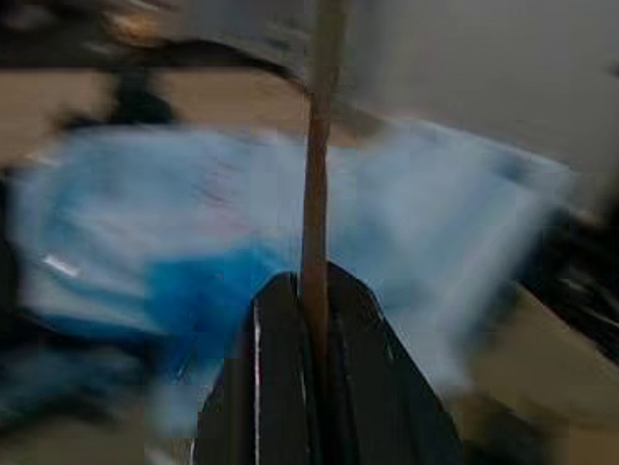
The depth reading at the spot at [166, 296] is 304 mm.
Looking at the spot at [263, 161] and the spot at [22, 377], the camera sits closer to the spot at [22, 377].
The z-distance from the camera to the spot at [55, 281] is 307 mm.
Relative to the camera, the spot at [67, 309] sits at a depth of 295 mm.
